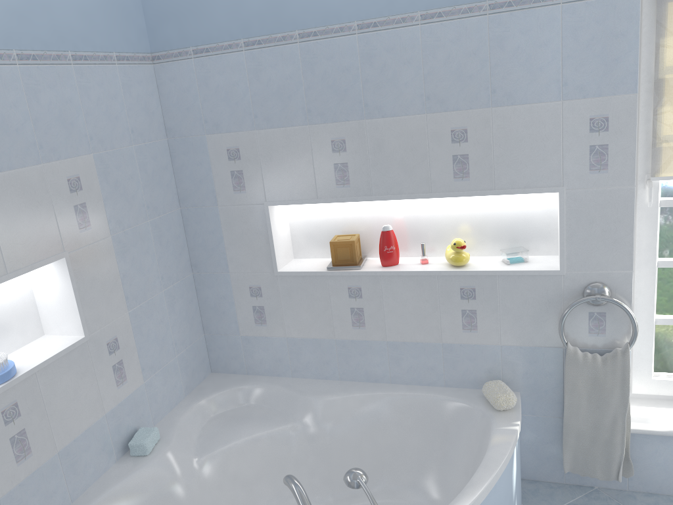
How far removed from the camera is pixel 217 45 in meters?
2.52

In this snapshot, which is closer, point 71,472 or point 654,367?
point 71,472

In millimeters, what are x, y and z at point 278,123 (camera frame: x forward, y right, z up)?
(2534, -250, 559)

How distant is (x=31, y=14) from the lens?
2017 millimetres

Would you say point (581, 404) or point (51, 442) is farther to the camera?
point (581, 404)

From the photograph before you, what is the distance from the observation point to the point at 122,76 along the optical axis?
2.45 m

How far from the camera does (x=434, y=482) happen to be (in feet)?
8.35

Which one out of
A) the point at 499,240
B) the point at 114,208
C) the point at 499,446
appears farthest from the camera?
the point at 499,240

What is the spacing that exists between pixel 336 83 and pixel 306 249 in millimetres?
851

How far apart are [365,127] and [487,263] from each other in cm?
78

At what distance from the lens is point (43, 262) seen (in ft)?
6.69

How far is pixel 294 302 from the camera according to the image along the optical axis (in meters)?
2.77

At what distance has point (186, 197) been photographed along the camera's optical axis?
9.17 ft

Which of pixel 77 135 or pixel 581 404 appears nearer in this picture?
pixel 77 135

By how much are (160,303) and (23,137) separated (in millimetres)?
960

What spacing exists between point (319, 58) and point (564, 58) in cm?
94

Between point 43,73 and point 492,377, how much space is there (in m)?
2.15

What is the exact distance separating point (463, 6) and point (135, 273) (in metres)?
1.71

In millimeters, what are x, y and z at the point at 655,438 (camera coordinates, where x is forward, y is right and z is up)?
(2412, 1320, -768)

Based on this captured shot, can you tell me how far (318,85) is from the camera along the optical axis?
7.97 ft

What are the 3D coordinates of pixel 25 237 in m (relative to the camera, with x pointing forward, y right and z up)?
(1.98, -1.06, 0.05)

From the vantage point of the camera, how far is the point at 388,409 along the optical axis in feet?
8.69

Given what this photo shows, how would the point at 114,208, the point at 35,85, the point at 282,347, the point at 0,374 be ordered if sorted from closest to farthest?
1. the point at 0,374
2. the point at 35,85
3. the point at 114,208
4. the point at 282,347
